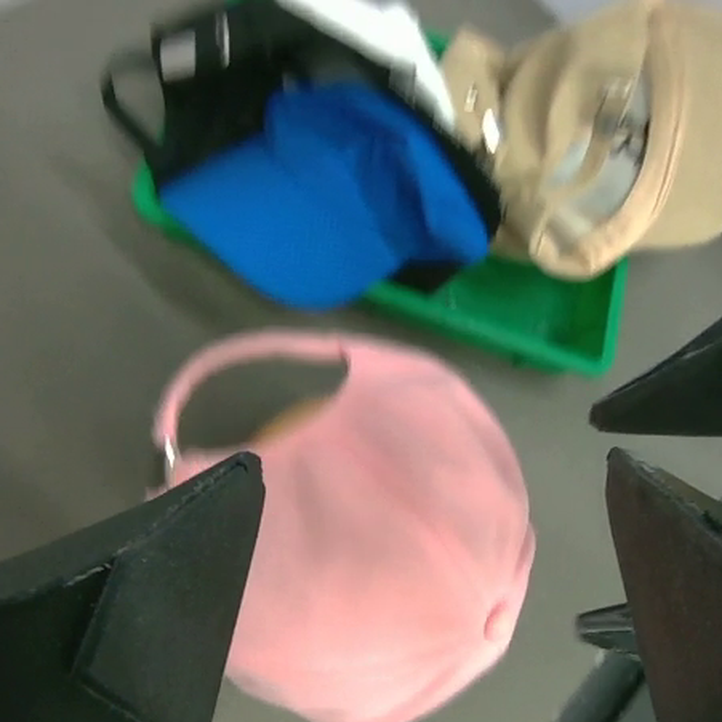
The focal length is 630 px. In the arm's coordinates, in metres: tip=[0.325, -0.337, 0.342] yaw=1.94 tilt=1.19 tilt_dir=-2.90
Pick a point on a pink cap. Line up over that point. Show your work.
Pink cap: pixel (385, 591)
Spot straight below the gripper: (359, 505)
Error right in the picture ≈ 0.011 m
Error up in the picture ≈ -0.031 m
Picture right, in the arm's axes = (cos(yaw), sin(yaw)) = (cos(1.94), sin(1.94)) = (-0.361, 0.933)
Picture up, in the arm's axes = (-sin(yaw), cos(yaw)) = (-0.933, -0.361)
Move = error right × picture right + error up × picture up = 0.011 × (-0.361, 0.933) + (-0.031) × (-0.933, -0.361) = (0.025, 0.021) m
Target = tip + move = (0.325, -0.337) + (0.025, 0.021) = (0.350, -0.316) m
Distance to move = √(0.025² + 0.021²) = 0.033 m
Already lined up (within 0.02 m)? 0.033 ≥ 0.02, so no
